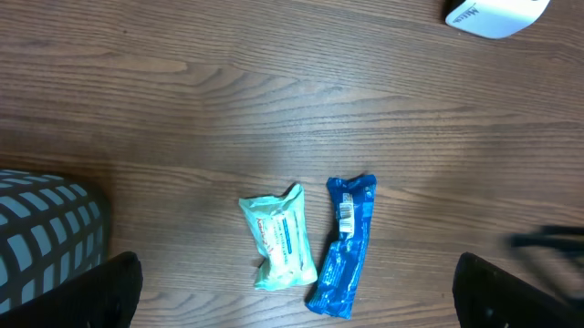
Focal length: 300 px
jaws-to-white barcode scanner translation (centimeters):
right by 23.0, up by 7.5, forward by 31.1
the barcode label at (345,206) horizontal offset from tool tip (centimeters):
right by 6.3
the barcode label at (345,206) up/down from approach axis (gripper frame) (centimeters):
down by 13.2
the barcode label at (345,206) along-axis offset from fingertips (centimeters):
23.1
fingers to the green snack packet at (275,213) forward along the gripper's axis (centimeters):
21.8
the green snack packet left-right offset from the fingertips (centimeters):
left by 2.2
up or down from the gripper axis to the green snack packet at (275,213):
down
